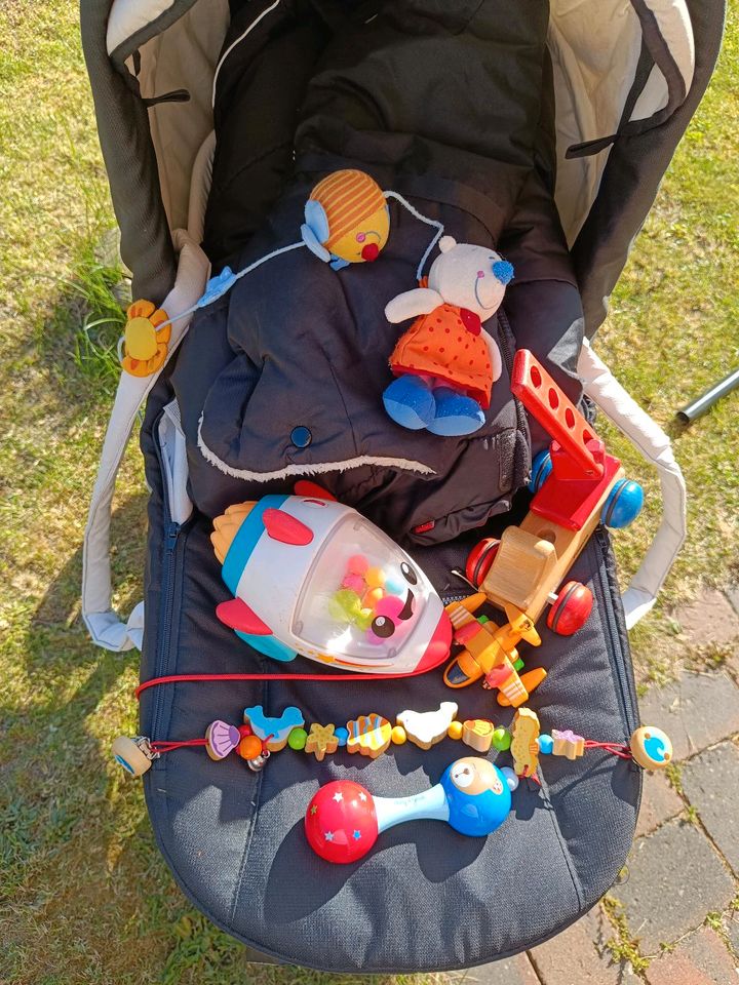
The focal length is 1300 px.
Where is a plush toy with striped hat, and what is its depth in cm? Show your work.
Pixel: (346, 219)
Edges: (338, 269), (353, 169)
Size in the image = √((353 − 338)² + (269 − 169)²) = 101 px
Real size ≈ 7.4 cm
Depth = focal length × real size ÷ size in the image = 1300 × 7.4 ÷ 101 = 95.2 cm
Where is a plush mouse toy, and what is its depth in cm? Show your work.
Pixel: (449, 343)
Edges: (428, 429), (471, 244)
Size in the image = √((471 − 428)² + (429 − 244)²) = 190 px
Real size ≈ 13.8 cm
Depth = focal length × real size ÷ size in the image = 1300 × 13.8 ÷ 190 = 94.4 cm
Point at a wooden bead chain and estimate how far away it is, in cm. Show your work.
Pixel: (388, 734)
Edges: (117, 742), (667, 738)
Size in the image = √((667 − 117)² + (742 − 738)²) = 550 px
Real size ≈ 41.3 cm
Depth = focal length × real size ÷ size in the image = 1300 × 41.3 ÷ 550 = 97.6 cm
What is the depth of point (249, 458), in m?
0.950
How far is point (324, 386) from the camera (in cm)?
94.0
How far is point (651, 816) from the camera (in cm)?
118.4
